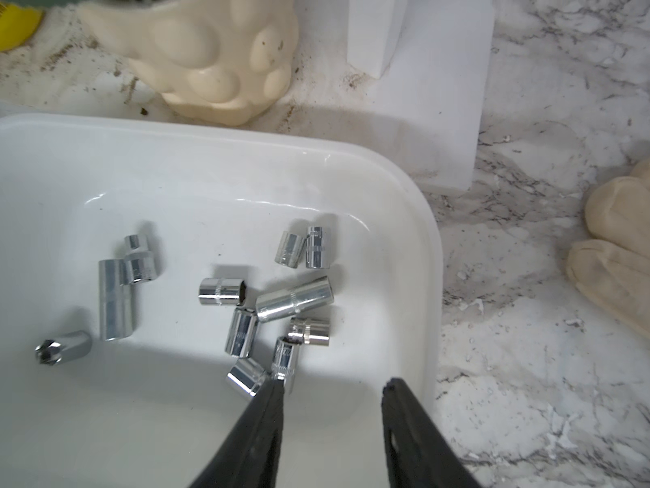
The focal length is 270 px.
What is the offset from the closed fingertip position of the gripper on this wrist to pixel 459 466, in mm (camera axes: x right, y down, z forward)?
(29, -4, -35)

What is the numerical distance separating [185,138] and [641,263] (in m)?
0.268

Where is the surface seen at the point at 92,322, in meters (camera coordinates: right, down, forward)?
(-0.159, 0.050, 0.188)

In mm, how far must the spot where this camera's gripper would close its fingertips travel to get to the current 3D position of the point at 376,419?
98

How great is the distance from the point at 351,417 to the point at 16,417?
0.618 feet

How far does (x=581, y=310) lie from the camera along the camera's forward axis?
17.7 centimetres

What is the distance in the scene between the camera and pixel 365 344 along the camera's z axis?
6.98 inches

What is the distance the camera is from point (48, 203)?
0.173m

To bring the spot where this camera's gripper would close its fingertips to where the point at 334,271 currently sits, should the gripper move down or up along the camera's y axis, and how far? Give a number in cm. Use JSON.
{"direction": "up", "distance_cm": 3.4}

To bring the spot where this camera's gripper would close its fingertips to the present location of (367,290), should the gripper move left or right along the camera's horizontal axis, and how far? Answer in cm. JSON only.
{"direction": "right", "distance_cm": 2.7}

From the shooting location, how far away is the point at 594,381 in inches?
6.80

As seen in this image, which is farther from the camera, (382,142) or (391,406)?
(382,142)

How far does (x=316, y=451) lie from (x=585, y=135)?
0.857 ft

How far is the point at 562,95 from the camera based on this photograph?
188 millimetres

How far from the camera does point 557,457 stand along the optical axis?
0.170 m

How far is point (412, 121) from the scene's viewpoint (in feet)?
0.577

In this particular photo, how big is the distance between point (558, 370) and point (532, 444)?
0.151 ft

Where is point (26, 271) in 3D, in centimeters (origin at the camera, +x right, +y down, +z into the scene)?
(-18.4, 1.6, 16.9)

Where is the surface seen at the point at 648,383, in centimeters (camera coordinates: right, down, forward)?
(20.3, 8.1, 17.1)

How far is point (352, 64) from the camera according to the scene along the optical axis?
178mm

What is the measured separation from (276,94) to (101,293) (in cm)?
16.2

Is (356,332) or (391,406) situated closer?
(391,406)

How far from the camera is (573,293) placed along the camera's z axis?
0.178m

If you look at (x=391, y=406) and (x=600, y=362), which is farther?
(x=600, y=362)

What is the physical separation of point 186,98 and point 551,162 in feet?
0.773
